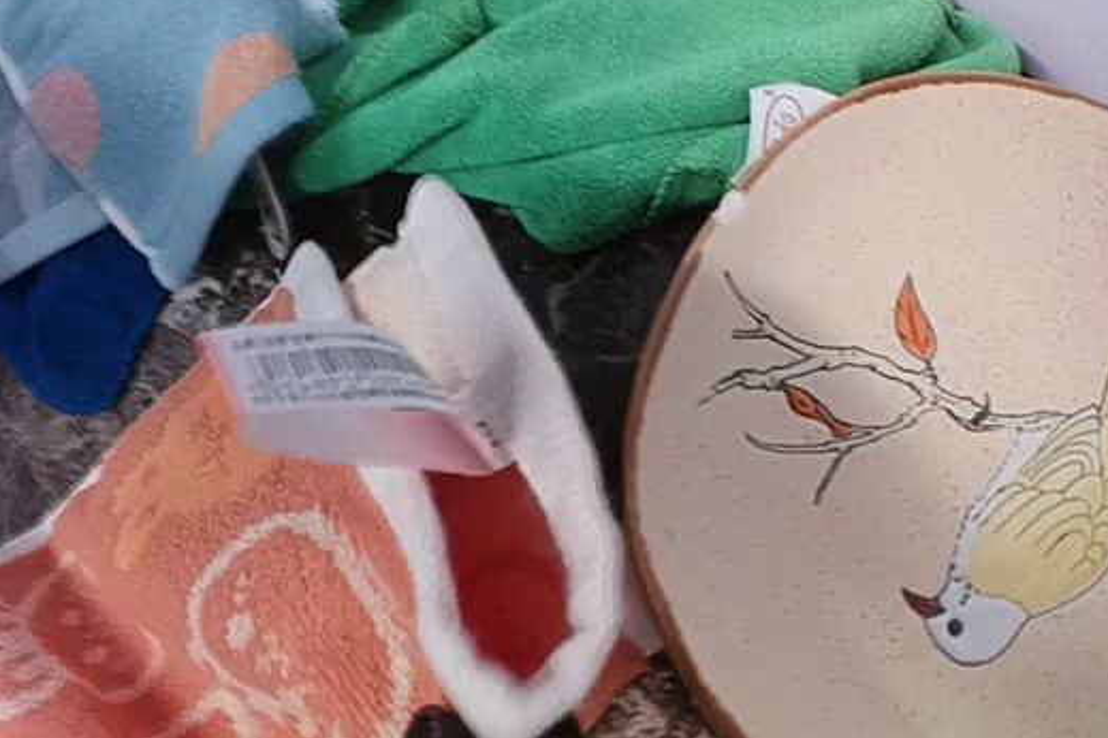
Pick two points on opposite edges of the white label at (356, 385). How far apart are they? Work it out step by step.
Actual size ≈ 1.7 cm
Opposite edges: (349, 461), (362, 325)
Size in pixels = √((362 − 349)² + (461 − 325)²) = 137 px
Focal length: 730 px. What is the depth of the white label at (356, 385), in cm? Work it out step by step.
Distance from the camera = focal length × actual size / size in pixels = 730 × 1.7 / 137 = 9.1 cm
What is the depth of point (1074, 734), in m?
0.103
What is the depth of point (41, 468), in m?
0.212
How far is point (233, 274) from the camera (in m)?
0.223
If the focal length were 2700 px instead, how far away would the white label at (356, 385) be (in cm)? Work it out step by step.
Distance from the camera = focal length × actual size / size in pixels = 2700 × 1.7 / 137 = 33.5 cm
